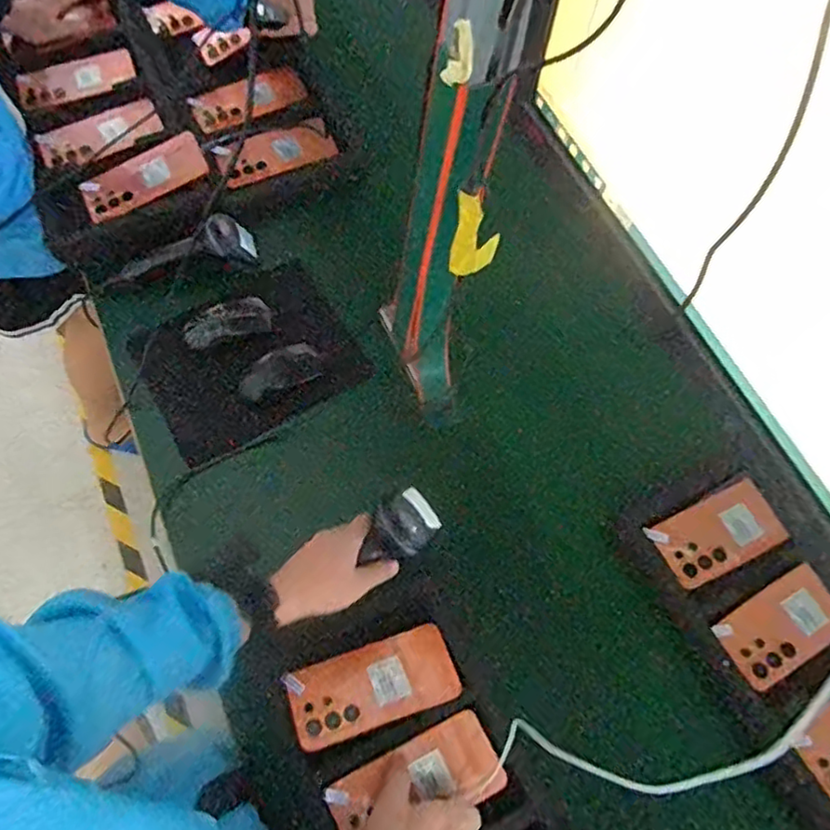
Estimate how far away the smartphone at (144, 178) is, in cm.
83.0
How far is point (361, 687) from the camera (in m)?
0.639
